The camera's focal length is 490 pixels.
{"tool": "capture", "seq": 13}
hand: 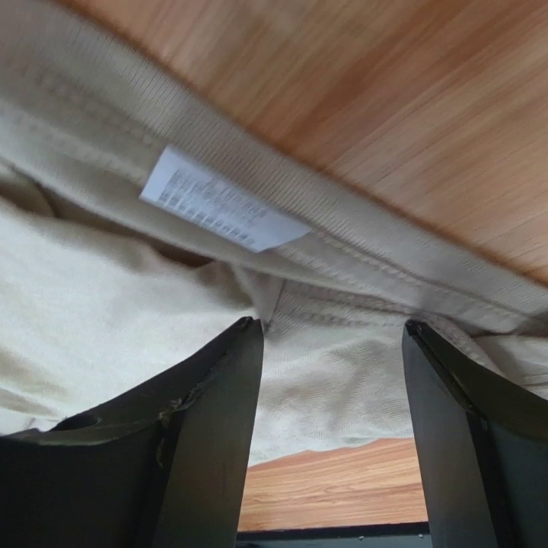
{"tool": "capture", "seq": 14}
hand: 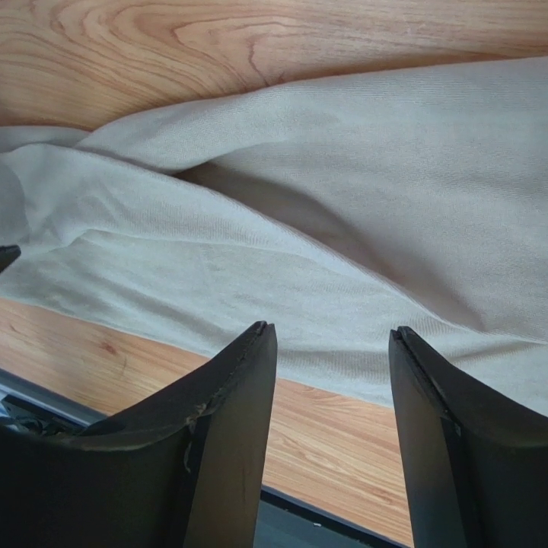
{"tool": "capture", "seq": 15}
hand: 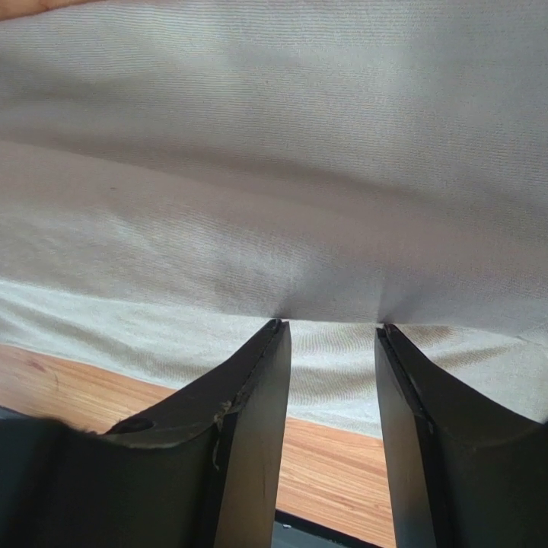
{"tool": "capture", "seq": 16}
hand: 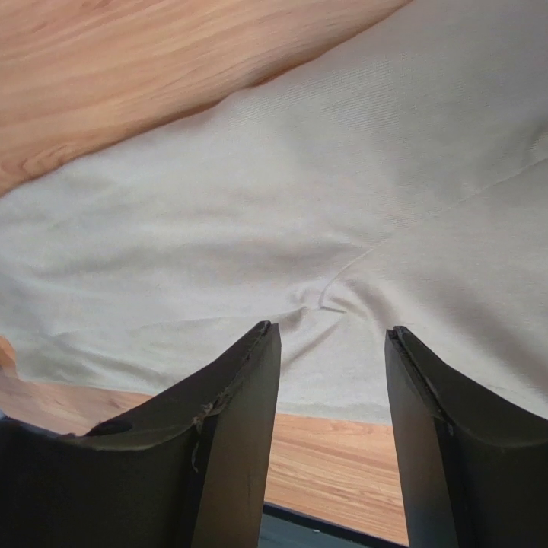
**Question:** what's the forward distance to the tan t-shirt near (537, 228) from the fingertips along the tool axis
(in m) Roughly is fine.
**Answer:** About 0.05 meters.

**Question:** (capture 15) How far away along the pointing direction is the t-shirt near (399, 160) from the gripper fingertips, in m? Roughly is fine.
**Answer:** 0.03 meters more.

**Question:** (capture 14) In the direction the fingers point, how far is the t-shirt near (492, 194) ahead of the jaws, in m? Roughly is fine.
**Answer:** I'd say 0.07 meters.

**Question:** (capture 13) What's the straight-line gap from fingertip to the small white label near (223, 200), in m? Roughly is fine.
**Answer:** 0.05 meters.

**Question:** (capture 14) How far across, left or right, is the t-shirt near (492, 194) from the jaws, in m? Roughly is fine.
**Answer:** 0.07 meters to the right, roughly.

